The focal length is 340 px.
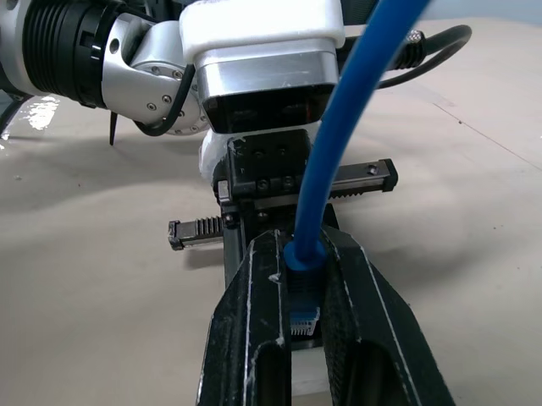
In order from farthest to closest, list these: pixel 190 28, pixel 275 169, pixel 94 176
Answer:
pixel 94 176 > pixel 275 169 > pixel 190 28

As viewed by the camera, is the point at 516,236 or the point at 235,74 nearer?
the point at 235,74

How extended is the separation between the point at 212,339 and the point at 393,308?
35 millimetres

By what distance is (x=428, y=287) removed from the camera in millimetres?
158

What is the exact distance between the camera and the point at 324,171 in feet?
0.204

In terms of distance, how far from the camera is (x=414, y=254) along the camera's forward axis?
0.570 feet

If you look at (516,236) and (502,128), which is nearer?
(516,236)

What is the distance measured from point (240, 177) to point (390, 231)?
105 millimetres

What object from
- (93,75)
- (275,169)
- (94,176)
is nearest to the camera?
(275,169)

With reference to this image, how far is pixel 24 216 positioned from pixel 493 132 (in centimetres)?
34.9

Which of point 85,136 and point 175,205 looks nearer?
point 175,205

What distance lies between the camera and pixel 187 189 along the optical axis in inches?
8.50

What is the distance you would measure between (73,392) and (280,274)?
106 millimetres

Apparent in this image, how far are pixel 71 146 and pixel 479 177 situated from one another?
303 millimetres

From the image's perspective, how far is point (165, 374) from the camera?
0.414 feet

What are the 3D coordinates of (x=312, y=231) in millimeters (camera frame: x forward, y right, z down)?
(72, 10, 6)

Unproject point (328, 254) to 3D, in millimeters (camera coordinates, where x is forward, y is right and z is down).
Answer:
(77, 14, 12)

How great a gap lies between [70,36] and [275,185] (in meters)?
0.140

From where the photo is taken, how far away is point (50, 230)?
0.187 metres

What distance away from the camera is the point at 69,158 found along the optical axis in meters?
0.248

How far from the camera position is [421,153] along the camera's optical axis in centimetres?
25.0

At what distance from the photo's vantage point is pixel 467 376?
124 mm

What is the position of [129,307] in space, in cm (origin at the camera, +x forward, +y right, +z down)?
(14.9, -6.1, 4.7)
